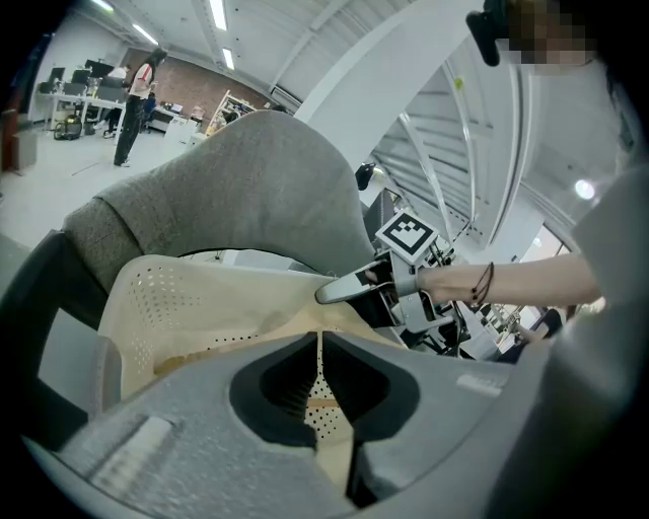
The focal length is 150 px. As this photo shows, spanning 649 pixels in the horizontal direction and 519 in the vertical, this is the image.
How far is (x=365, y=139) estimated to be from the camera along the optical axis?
377 mm

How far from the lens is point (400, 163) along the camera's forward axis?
89.4 centimetres

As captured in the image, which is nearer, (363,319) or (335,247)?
(363,319)

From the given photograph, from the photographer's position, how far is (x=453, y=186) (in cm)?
123.4

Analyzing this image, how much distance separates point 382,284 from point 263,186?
24.7 cm

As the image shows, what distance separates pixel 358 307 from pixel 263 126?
32.7 centimetres

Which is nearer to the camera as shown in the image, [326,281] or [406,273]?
[406,273]

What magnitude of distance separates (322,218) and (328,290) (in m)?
0.169

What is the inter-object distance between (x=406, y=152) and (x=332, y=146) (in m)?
0.705

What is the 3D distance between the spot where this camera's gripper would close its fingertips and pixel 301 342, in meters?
0.028

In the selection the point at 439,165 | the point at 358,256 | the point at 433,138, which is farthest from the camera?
the point at 439,165

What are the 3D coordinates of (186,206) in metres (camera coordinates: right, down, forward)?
(-0.171, -0.065, 0.149)

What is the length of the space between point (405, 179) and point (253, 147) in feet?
4.231

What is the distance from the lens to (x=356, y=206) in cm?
33.1

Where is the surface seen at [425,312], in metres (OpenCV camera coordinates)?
(0.136, 0.073, 0.173)

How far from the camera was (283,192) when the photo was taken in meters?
0.269

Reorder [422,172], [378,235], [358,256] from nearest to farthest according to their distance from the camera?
[378,235], [358,256], [422,172]

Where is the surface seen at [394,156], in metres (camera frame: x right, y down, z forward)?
(0.485, -0.678, 0.858)

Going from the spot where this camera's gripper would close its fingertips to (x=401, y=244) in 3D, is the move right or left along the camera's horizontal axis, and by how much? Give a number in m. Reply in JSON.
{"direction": "right", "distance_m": 0.095}

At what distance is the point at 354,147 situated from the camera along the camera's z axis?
38.5 cm

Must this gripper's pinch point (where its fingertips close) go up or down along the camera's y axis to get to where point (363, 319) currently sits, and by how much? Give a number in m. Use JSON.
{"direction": "down", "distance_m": 0.050}

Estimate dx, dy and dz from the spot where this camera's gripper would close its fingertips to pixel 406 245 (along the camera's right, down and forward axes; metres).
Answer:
(0.101, -0.069, 0.074)

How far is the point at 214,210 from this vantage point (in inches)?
7.59

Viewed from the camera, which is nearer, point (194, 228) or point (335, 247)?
point (194, 228)

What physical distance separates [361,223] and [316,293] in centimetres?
19.7

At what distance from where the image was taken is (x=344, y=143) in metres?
0.367

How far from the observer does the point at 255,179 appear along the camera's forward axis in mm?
221
